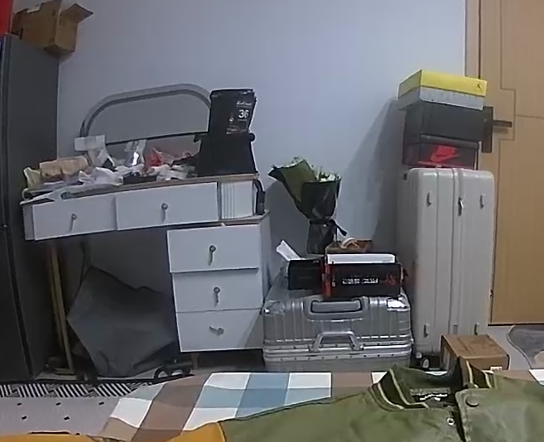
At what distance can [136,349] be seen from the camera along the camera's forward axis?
1.18 meters

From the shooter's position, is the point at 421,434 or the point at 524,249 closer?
the point at 421,434

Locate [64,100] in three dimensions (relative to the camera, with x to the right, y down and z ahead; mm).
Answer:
(-627, -380, 1404)

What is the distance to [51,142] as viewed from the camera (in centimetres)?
134.3

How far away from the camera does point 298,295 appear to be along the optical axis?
43.31 inches

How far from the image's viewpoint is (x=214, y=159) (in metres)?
1.17

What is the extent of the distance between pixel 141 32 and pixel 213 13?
8.30 inches

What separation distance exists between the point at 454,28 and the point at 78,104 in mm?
1090

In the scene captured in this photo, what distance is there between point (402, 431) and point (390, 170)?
3.707 ft

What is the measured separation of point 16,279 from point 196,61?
2.402 feet

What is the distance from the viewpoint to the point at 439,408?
1.159ft

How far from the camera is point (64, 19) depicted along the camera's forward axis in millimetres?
1293

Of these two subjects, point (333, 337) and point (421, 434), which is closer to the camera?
point (421, 434)

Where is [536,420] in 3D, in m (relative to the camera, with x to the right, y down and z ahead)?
(0.190, 0.141, 0.310)

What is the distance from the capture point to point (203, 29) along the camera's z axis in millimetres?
1375

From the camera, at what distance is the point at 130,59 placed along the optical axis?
4.556 feet

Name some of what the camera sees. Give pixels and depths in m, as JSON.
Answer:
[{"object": "checked rug", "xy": [269, 383], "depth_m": 0.453}, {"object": "upright white suitcase", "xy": [450, 256], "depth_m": 1.142}, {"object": "silver case", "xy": [336, 329], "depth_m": 1.022}, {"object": "white desk", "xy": [170, 231], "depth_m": 1.116}]

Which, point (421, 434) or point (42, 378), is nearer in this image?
point (421, 434)
